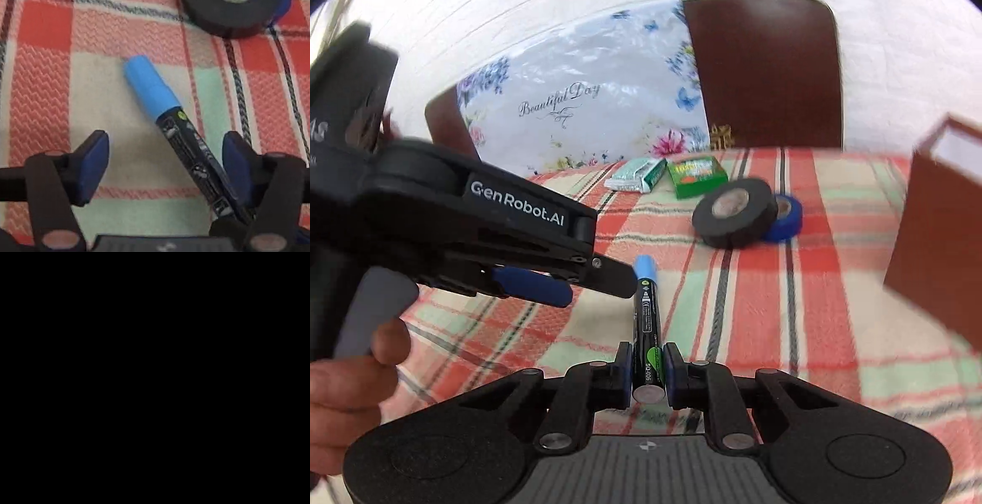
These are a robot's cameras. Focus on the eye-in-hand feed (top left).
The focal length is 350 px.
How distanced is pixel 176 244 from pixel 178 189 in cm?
11.7

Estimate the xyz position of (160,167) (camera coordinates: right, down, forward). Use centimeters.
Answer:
(0.3, 2.2, 18.6)

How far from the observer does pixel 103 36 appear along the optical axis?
7.95 inches

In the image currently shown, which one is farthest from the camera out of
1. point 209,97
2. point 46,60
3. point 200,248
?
point 209,97

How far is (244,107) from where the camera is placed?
0.217 meters

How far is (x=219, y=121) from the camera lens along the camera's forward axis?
0.208 meters

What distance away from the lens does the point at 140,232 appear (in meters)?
0.169

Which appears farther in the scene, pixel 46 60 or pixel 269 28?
pixel 269 28

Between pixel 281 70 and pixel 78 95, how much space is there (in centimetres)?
14.5

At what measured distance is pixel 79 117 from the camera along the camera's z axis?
0.591ft

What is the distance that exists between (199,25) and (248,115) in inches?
2.72

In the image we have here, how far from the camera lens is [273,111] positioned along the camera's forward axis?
0.734 feet

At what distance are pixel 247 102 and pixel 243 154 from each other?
0.363 ft

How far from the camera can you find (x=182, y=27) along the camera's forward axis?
0.227 metres

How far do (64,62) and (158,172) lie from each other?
0.078m

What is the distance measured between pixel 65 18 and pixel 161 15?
2.50 inches

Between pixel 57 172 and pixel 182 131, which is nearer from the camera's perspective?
pixel 57 172

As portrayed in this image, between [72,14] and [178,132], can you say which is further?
[72,14]

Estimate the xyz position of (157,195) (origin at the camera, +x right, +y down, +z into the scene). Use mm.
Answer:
(1, 36, 179)

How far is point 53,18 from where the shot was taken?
0.195 m

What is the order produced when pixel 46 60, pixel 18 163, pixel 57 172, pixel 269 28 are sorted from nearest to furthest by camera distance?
pixel 57 172
pixel 18 163
pixel 46 60
pixel 269 28

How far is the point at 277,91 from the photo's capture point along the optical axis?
231 millimetres

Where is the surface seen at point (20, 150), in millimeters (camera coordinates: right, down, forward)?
(-65, 13, 164)
